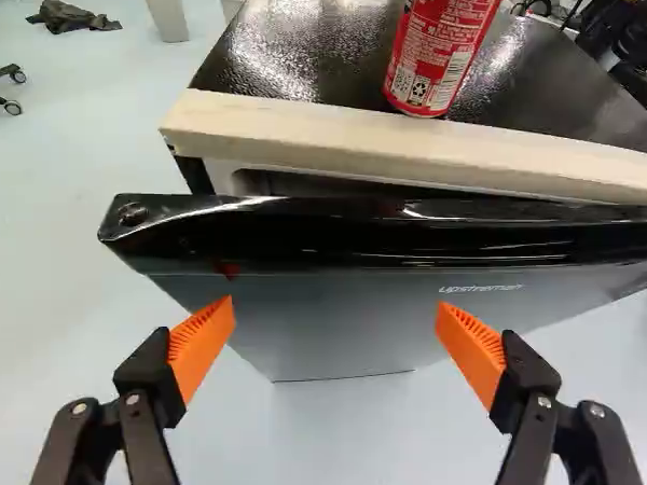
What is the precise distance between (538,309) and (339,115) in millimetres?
307

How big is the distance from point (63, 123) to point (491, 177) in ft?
6.450

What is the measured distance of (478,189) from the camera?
0.650 ft

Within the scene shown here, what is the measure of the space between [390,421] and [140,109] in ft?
6.245

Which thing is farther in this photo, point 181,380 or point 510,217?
point 510,217

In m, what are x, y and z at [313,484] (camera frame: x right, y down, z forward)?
(-0.027, 0.639, 0.658)

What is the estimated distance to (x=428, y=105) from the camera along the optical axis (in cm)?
19.4

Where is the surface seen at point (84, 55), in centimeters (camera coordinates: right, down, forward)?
(-159.1, -124.7, 176.9)

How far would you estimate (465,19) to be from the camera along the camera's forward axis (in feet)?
0.492

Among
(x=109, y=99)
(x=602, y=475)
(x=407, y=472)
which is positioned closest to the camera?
(x=602, y=475)

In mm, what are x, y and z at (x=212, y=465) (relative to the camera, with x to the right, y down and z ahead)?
(-289, 583, 666)

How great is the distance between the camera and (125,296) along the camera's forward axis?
0.899m

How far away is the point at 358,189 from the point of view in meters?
0.214

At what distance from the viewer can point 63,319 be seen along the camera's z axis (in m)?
0.843

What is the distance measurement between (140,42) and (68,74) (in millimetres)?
557

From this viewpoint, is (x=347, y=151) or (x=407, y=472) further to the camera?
(x=407, y=472)

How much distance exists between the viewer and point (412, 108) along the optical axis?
0.199 m

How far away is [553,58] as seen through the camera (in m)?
0.310

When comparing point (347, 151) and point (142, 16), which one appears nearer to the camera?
point (347, 151)

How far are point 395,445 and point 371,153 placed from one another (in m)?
0.859

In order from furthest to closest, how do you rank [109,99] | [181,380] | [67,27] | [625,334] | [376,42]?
[67,27]
[109,99]
[625,334]
[376,42]
[181,380]

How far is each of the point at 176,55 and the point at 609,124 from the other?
93.47 inches

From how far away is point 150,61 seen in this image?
1772 millimetres
